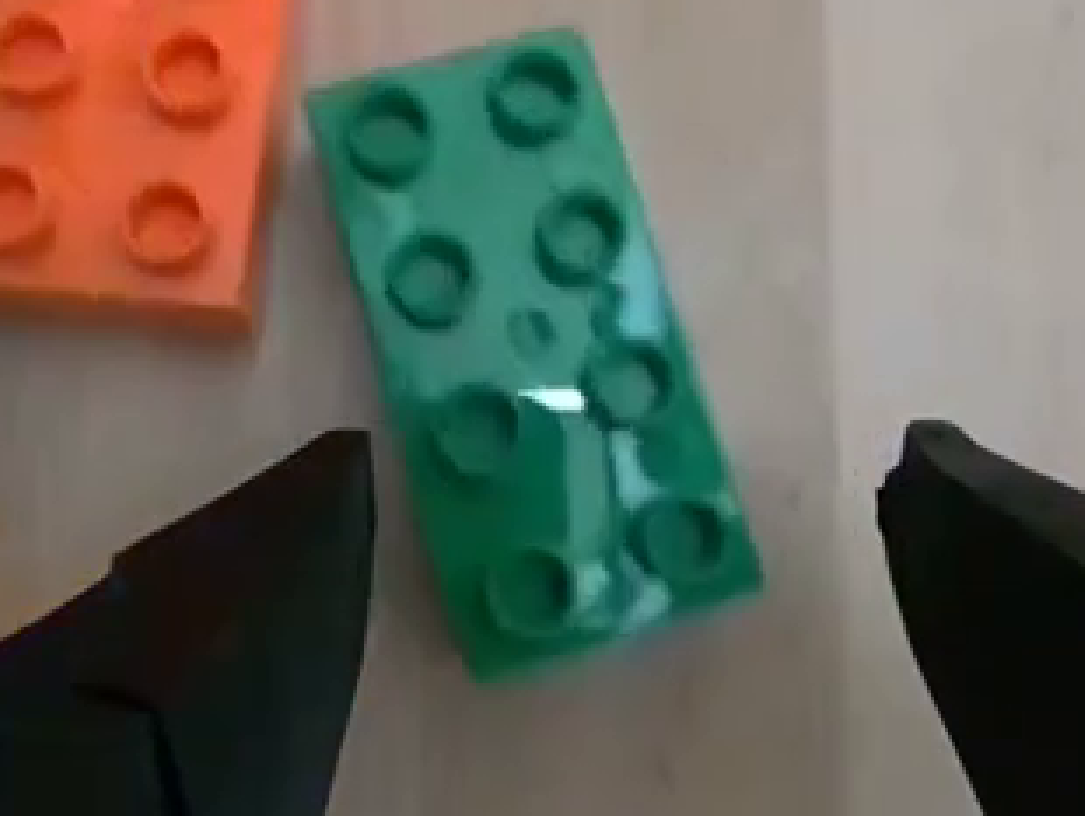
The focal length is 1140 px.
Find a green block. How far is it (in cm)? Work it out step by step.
Location: (544, 397)
Endpoints: (429, 60), (620, 639)
Apparent span = sqrt((620 - 429)**2 + (639 - 60)**2) = 610 px
Physical span ~ 6.3 cm
Distance from the camera = focal length * physical span / apparent span = 1140 * 6.3 / 610 = 11.8 cm
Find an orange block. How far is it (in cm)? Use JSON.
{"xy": [110, 155], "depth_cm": 11.6}
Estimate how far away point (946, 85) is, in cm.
15.1
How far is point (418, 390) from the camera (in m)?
0.12
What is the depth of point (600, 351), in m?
0.12
